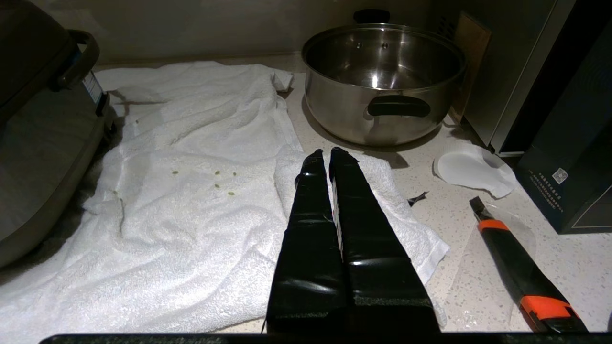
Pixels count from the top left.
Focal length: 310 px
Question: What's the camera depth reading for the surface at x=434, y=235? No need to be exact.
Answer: It's about 13 inches away.

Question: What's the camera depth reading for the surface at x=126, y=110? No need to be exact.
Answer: It's about 22 inches away.

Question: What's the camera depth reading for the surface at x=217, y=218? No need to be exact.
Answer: It's about 15 inches away.

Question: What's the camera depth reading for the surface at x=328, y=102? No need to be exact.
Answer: It's about 18 inches away.

